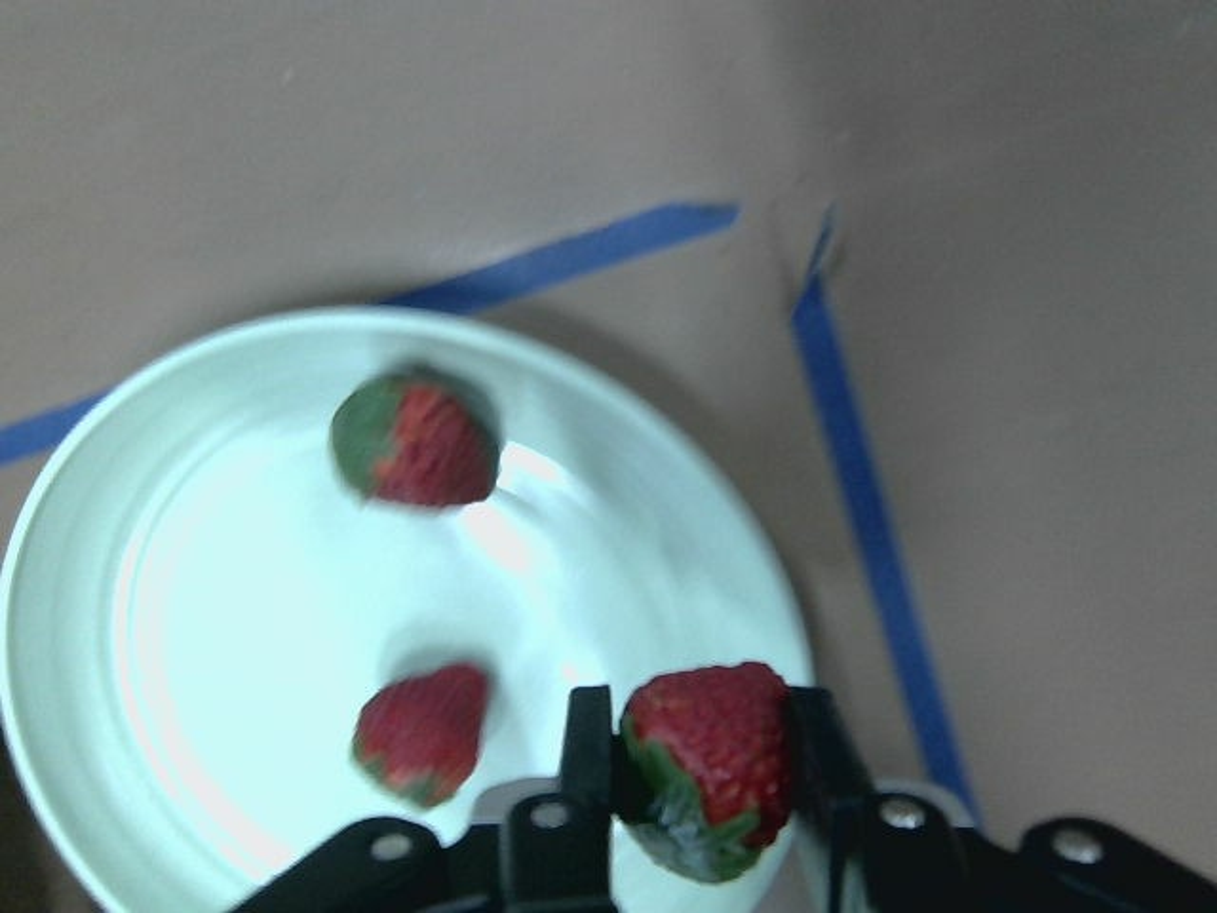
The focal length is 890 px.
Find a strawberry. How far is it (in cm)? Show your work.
Position in the image: (704, 731)
Edge pixels: (641, 778), (791, 768)
Span in the image = sqrt((791 - 641)^2 + (778 - 768)^2) = 150 px
Physical span ≈ 2.2 cm
Depth = focal length * physical span / span in the image = 890 * 2.2 / 150 = 13.1 cm
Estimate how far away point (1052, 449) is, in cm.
21.8
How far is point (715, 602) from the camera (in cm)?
22.4
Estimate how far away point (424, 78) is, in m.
0.205
